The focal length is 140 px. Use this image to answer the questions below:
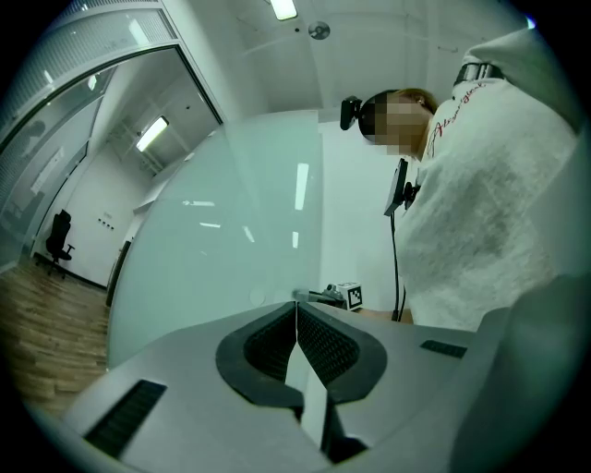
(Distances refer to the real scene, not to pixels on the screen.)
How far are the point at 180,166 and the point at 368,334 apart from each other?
1.099 metres

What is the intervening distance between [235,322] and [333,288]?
0.355 metres

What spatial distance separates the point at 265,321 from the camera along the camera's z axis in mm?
76

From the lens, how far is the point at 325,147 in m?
0.812

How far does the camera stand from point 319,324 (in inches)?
3.04

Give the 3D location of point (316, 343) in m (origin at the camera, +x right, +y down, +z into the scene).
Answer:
(0.014, 0.073, 0.080)

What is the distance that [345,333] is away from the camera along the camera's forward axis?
0.062 m

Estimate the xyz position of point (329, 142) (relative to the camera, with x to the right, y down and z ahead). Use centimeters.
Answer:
(22.4, -62.8, 83.3)

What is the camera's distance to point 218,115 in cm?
86.7

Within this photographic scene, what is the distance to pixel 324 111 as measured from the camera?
153.9 centimetres

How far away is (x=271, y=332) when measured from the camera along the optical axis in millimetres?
75

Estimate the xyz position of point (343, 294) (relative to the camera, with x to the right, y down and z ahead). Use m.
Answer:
(0.124, 0.154, 0.336)

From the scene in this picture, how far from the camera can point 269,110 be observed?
1.687 m

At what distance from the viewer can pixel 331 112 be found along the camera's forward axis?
1505mm

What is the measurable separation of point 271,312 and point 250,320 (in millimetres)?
16
